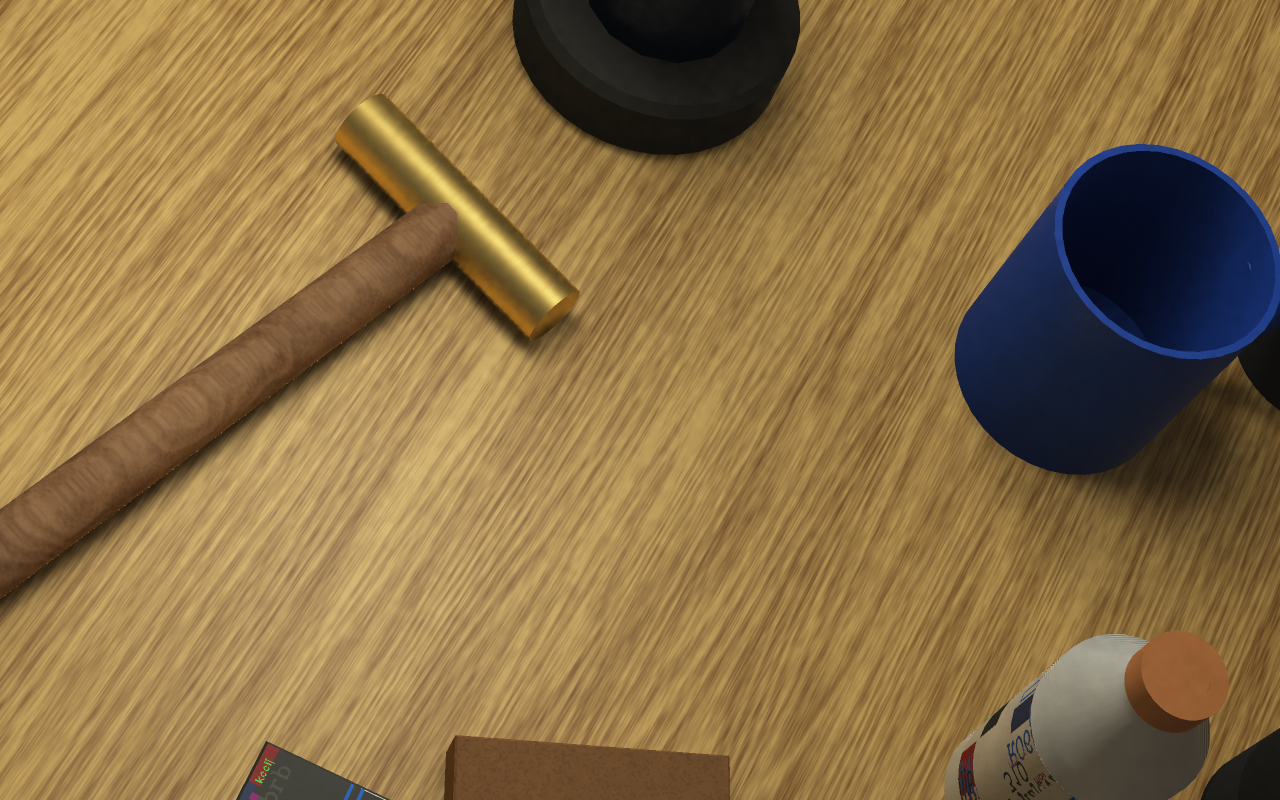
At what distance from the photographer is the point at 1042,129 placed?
3.294ft

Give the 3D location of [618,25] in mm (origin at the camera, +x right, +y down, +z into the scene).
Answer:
(-8, -148, 922)

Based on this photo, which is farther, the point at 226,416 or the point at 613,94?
the point at 613,94

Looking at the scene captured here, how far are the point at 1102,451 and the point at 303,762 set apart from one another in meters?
0.41

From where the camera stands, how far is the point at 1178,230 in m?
0.92

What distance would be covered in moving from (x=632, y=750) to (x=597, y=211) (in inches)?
9.08

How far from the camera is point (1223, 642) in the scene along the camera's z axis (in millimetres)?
916

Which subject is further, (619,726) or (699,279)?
(699,279)

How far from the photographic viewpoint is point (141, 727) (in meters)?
0.80

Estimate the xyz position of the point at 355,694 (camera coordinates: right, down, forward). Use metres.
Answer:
(-0.100, 0.104, 0.824)

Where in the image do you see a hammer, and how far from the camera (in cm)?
[298, 334], 85.2 cm

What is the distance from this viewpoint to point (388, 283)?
2.860 ft

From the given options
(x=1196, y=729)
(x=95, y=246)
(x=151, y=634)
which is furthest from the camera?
(x=95, y=246)

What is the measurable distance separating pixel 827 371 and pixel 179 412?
0.846 ft

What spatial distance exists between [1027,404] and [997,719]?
0.448 feet

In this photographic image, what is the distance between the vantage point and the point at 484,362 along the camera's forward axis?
0.89m

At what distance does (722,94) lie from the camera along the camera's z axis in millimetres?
929

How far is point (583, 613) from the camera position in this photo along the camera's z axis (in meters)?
0.86
